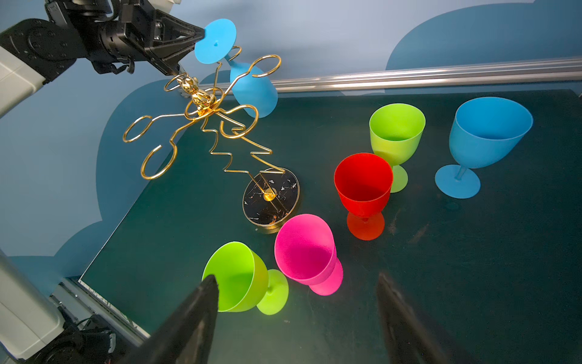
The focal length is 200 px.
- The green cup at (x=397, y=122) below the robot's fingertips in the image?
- No.
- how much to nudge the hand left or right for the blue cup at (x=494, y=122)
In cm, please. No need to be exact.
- To be in line with the blue cup at (x=494, y=122), the fingertips should slide 33 centimeters right.
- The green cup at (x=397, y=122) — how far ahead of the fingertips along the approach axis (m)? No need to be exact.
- The gripper's remaining advance to be level with the green cup at (x=397, y=122) is 0.31 meters.
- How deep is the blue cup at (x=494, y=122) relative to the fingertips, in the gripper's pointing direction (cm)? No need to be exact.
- For the fingertips to be even with the blue cup at (x=494, y=122), the arm must advance 26 centimeters.
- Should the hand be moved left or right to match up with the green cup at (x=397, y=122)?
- To center on the green cup at (x=397, y=122), the arm must translate right.
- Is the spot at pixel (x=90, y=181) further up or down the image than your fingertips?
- The spot at pixel (x=90, y=181) is further up in the image.
